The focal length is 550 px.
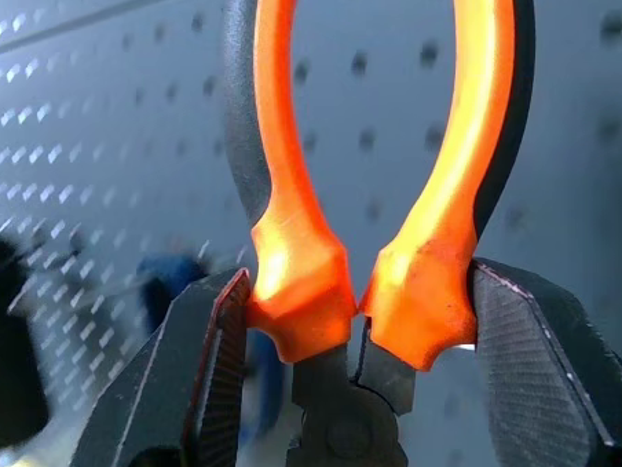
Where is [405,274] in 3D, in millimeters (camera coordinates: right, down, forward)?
(15, 7, 87)

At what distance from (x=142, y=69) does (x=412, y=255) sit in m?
0.218

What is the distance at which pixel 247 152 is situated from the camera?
0.087m

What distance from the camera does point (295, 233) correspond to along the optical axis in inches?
3.48

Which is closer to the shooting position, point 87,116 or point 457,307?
point 457,307

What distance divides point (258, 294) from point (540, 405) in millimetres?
46

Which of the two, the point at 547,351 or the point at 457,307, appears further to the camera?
the point at 457,307

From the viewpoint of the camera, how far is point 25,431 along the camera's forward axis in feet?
1.180

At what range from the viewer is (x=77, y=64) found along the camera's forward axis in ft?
0.967

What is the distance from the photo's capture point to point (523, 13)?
84 mm

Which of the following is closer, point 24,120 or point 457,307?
point 457,307

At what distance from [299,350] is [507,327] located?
0.034 m

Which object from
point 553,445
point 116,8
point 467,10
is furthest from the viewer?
point 116,8

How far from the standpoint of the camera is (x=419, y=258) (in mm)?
87

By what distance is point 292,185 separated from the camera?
8.8 cm

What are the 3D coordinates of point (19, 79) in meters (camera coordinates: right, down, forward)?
(-0.184, -0.097, 0.339)

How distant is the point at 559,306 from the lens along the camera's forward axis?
0.074m

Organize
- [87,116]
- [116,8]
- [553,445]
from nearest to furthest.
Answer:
[553,445] < [116,8] < [87,116]

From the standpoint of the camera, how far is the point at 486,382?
0.298ft

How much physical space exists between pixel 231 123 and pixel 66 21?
0.252 m

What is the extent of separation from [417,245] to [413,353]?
1.9cm

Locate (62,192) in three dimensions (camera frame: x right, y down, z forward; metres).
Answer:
(-0.162, -0.027, 0.350)
